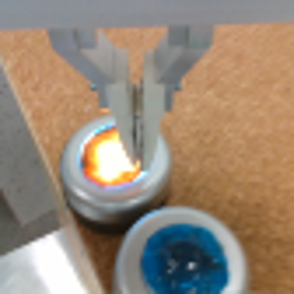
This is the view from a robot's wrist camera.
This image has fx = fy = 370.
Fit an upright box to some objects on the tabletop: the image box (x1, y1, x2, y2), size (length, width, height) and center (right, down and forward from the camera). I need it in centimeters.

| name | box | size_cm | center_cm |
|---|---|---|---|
| silver metal can | [60, 116, 172, 228] | [6.5, 6.0, 4.2] | [-1.9, 2.1, 23.4] |

